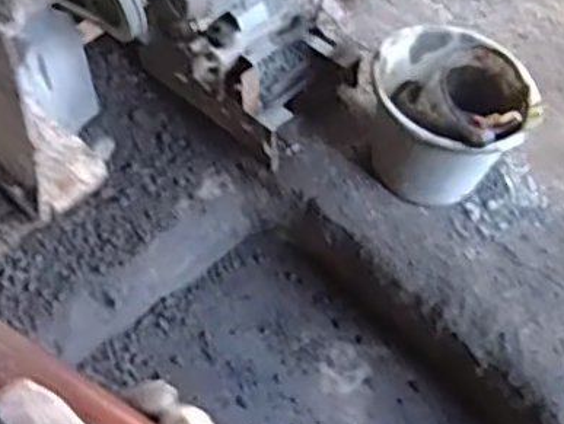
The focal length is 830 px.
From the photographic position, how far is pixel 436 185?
4.382ft

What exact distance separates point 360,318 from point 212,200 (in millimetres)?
318

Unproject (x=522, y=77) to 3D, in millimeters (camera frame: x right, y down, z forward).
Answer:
(370, -206, 1264)

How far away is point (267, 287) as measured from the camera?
145.2 cm

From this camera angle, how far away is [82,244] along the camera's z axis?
1.34m

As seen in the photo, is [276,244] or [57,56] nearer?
[57,56]

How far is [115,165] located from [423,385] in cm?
62.5

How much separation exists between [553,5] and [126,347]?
102.5 cm

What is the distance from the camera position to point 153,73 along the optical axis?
1435mm

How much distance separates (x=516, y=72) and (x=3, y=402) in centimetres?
100.3

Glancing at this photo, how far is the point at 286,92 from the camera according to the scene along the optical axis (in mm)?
1362

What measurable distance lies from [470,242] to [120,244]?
1.828ft

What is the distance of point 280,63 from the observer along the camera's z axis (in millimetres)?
1369

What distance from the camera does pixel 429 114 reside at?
1.26 metres

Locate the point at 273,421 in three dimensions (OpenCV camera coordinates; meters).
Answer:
(-0.013, 0.333, 1.334)

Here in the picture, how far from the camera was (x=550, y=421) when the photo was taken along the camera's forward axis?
3.914 feet

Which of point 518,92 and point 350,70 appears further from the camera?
point 350,70

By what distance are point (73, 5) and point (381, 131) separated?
532 mm

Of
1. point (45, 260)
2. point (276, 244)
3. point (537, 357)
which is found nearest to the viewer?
point (537, 357)

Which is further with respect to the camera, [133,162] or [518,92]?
[133,162]

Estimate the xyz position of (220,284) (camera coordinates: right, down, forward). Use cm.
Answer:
(-10.5, 12.6, 144.8)

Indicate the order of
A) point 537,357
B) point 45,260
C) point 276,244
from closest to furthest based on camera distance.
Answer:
point 537,357
point 45,260
point 276,244

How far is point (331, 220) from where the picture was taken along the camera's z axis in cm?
132.9
